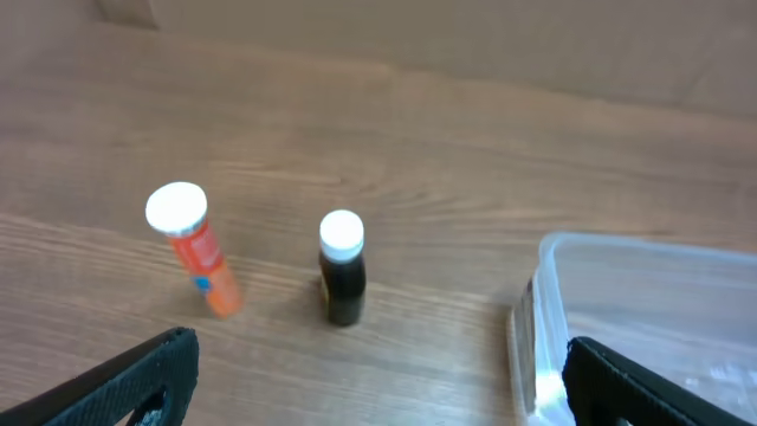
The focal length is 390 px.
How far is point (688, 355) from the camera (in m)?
0.336
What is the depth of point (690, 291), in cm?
31.9
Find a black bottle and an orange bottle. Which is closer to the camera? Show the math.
Black bottle: at (343, 266), depth ≈ 26.4 cm
Orange bottle: at (178, 202), depth ≈ 23.2 cm
Compare the depths: 23.2 < 26.4
Answer: orange bottle
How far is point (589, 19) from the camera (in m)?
0.496
